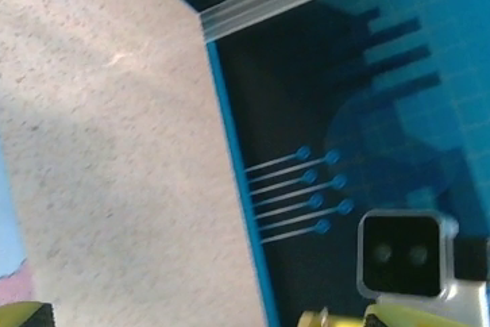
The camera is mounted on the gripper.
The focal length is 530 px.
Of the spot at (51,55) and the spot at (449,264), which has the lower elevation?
spot at (51,55)
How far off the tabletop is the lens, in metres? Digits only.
0.261
